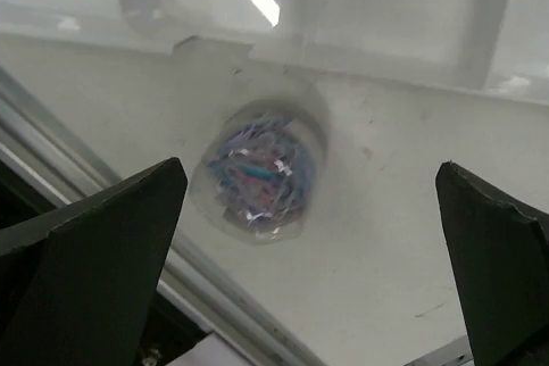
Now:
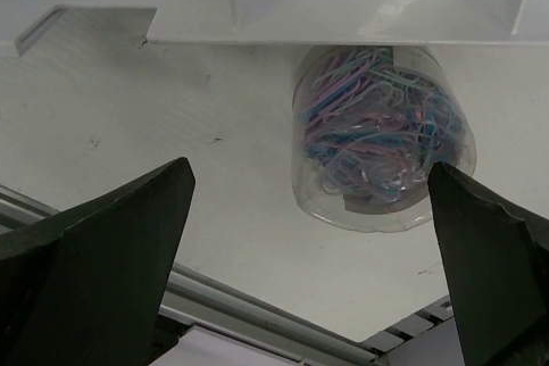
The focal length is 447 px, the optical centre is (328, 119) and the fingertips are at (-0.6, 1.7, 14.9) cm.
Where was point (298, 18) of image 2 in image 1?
[344, 61]
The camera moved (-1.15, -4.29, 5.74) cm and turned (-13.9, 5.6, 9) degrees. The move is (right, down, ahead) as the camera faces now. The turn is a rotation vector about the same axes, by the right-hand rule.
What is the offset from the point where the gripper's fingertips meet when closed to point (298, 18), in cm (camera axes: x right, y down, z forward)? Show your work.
Same point in image 1: (344, 61)
Lens distortion: small
With the camera's turn undone = (344, 61) rotated by (13.9, -5.6, -9) degrees = (281, -54)
Disparity in y = -54 - 18 = -72 px
Pixels from centre = -54 - 119 = -173 px
Depth = (focal length · move down - pixels from centre · move ahead) / disparity = (447 · (-4.29) - (-173) · 5.74) / (-72) = (-1917.63 - (-993.02)) / (-72) = -924.61 / (-72) = 12.8 cm
Right of the camera = (x - centre x) · depth / focal length = (298 - 328) · 12.8 / 447 = -0.9 cm
Down from the camera = (y - centre y) · depth / focal length = (18 - 119) · 12.8 / 447 = -2.9 cm
Offset = (right, down, depth) - fingertips = (-0.9, -2.9, 12.8) - (-0.6, 1.7, 14.9) = (-0.3, -4.6, -2.1) cm
Between the fingers? no
